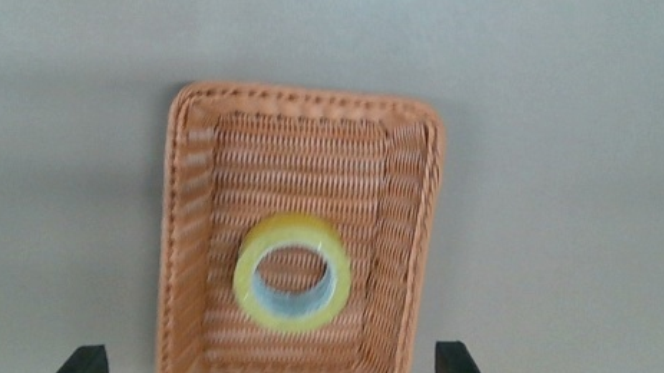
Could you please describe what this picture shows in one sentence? A roll of yellowish tape lies in an orange-brown woven basket on a plain grey surface, with two dark gripper tips visible at the bottom edge.
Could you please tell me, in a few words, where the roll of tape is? Inside the woven basket
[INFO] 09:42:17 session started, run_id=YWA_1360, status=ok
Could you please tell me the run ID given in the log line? YWA_1360
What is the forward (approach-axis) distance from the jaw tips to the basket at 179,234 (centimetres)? Roughly 34.8 cm.
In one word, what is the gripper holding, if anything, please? Nothing
